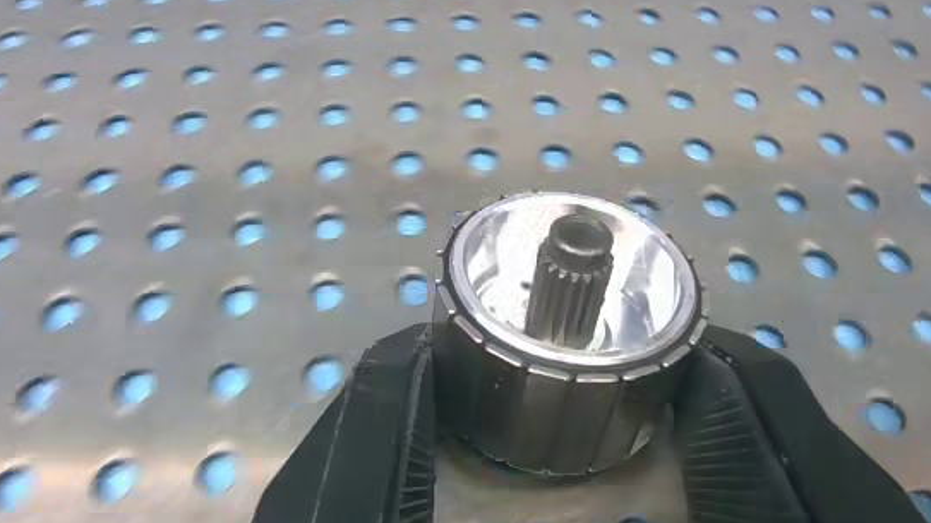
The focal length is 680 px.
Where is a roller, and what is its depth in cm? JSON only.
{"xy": [566, 319], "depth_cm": 8.5}
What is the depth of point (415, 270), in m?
0.126
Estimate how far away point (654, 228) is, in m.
0.097
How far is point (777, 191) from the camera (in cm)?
14.0
